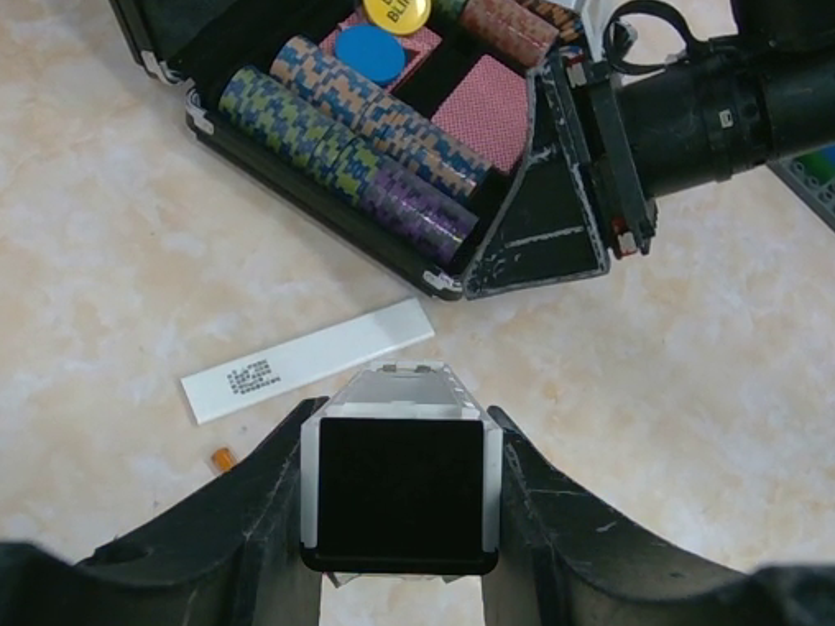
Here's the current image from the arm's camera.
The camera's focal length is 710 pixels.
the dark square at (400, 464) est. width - 2.4 cm.
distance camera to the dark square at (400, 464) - 10.3 cm.
